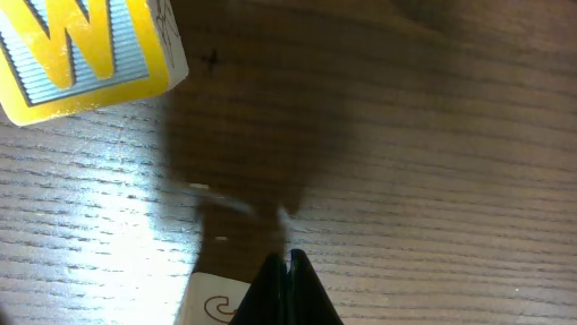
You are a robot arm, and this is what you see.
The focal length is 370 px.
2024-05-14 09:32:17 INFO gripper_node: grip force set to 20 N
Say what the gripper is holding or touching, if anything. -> Nothing clearly visible
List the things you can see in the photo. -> Yellow letter block, pale object, black gripper tip, wooden surface
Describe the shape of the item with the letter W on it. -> It is a cube-like block with rounded corners.
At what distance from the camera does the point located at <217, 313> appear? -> 102 mm
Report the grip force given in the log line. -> The grip force was set to 20 N.
